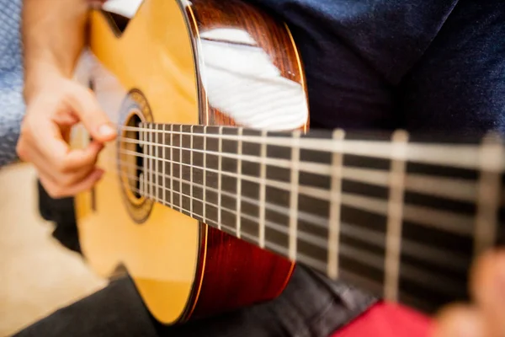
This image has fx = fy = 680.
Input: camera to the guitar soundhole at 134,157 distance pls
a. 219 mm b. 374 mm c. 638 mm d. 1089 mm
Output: c
